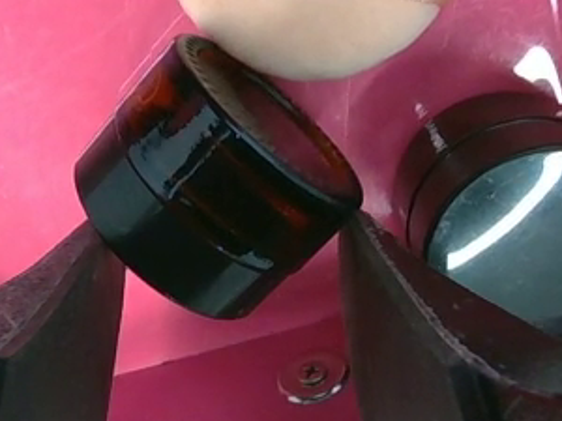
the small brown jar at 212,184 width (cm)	4.3
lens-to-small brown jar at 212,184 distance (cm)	12.0
